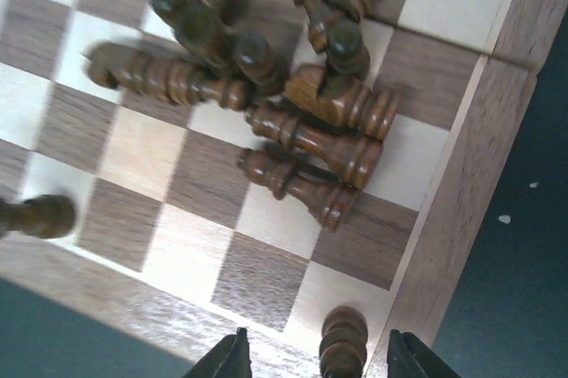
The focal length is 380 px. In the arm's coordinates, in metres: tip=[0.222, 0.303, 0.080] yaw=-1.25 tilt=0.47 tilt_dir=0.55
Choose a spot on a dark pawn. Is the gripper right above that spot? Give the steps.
Dark pawn: at (343, 354)
Spot straight below the gripper: (329, 321)
Error right in the image ≈ 0.005 m
Error up in the image ≈ -0.006 m
Image right, in the arm's axes = (cos(yaw), sin(yaw)) = (cos(-1.25), sin(-1.25)) = (0.315, -0.949)
Image up, in the arm's axes = (-sin(yaw), cos(yaw)) = (0.949, 0.315)
Move = error right × image right + error up × image up = 0.005 × (0.315, -0.949) + (-0.006) × (0.949, 0.315) = (-0.004, -0.007) m
New position = tip + move = (0.222, 0.303) + (-0.004, -0.007) = (0.218, 0.296) m
Distance to move = √((-0.004)² + (-0.007)²) = 0.008 m
Lined up (within 0.02 m)? 0.008 < 0.02, so yes
